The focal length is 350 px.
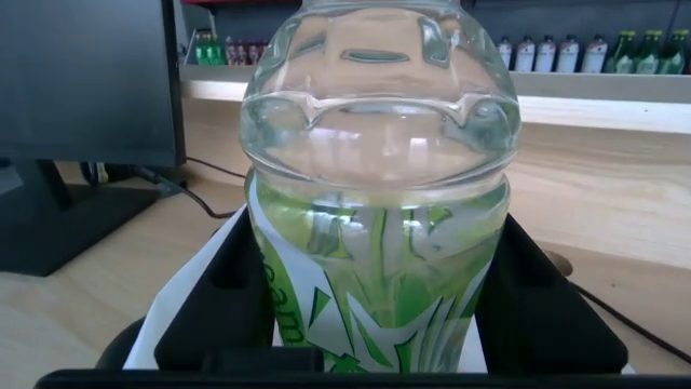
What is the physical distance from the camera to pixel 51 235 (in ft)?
1.40

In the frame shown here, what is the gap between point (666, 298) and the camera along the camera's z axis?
307 mm

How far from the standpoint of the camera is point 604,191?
34.4cm

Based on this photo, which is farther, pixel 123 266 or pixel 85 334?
pixel 123 266

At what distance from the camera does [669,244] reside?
0.34 metres

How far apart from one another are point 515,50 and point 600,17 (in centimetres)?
33.9

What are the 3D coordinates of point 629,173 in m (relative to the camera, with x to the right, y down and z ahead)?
(0.268, -0.020, 0.329)

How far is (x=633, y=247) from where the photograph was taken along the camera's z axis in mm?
353

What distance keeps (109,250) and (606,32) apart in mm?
1936

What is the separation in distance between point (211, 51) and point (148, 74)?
1.66 metres

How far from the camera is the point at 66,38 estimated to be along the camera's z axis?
0.34 meters

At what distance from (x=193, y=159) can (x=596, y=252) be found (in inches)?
21.07

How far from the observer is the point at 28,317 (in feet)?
1.06

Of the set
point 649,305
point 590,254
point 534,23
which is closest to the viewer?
point 649,305

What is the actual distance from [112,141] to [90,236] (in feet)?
0.45

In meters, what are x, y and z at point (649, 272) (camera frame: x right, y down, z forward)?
(0.292, 0.075, 0.336)

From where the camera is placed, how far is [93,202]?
19.42 inches

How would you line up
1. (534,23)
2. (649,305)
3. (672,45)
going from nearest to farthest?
1. (649,305)
2. (672,45)
3. (534,23)

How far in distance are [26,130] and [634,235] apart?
65.0 cm

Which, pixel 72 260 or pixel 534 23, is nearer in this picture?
pixel 72 260

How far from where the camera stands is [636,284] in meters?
0.32

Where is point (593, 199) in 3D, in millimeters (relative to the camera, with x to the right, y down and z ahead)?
(248, 5, 351)

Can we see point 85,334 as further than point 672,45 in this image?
No
